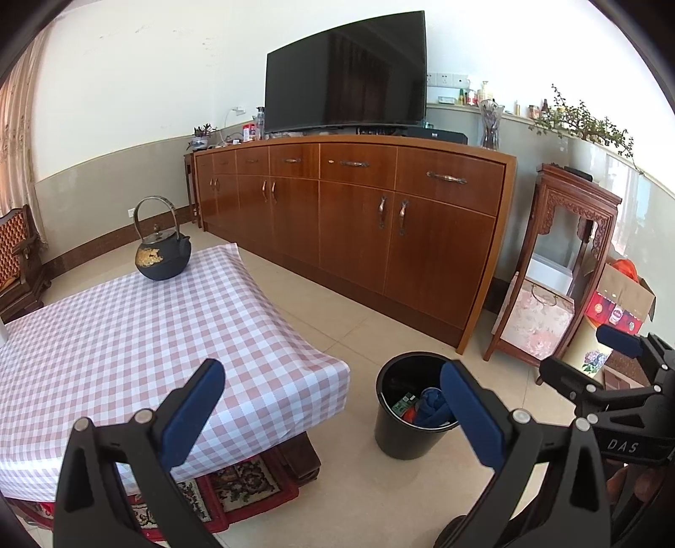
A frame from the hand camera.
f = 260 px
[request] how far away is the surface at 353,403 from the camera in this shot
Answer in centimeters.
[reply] 76.7 centimeters.
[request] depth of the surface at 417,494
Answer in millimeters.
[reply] 486 millimeters.
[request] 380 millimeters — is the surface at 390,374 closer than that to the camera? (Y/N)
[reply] N.
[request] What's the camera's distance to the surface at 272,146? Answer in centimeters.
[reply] 120.1 centimeters.
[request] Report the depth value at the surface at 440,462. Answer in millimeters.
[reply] 563 millimeters.
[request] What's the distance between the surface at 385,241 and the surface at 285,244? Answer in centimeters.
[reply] 65.2 centimeters.
